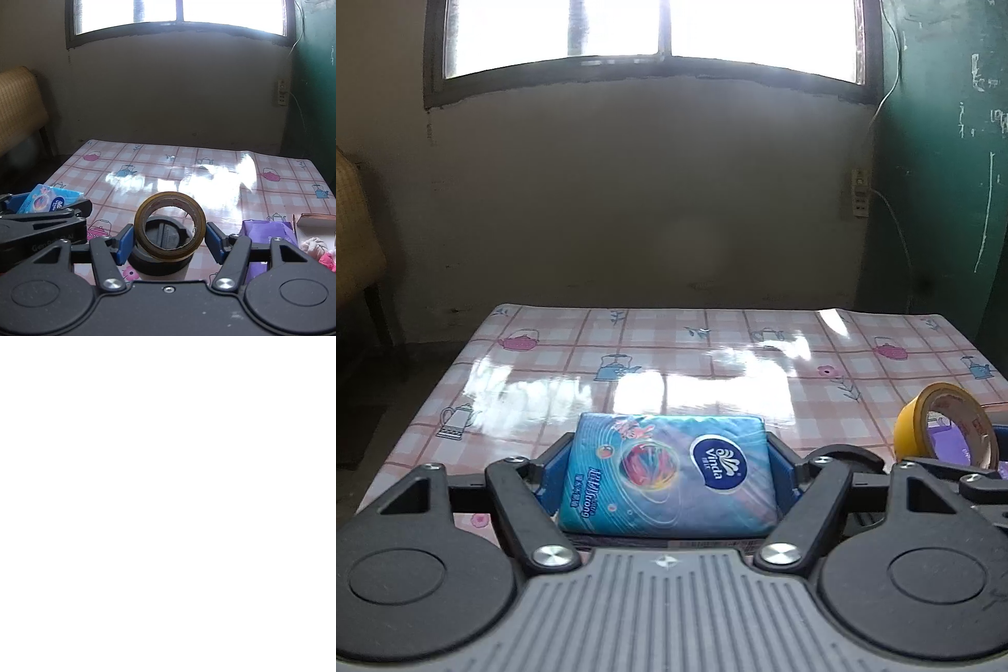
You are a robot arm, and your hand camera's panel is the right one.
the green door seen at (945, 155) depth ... 29 in
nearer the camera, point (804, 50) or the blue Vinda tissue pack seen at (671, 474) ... the blue Vinda tissue pack seen at (671, 474)
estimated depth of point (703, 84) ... 37 in
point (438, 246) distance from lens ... 41 in
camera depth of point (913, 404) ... 6 in
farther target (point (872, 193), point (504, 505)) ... point (872, 193)
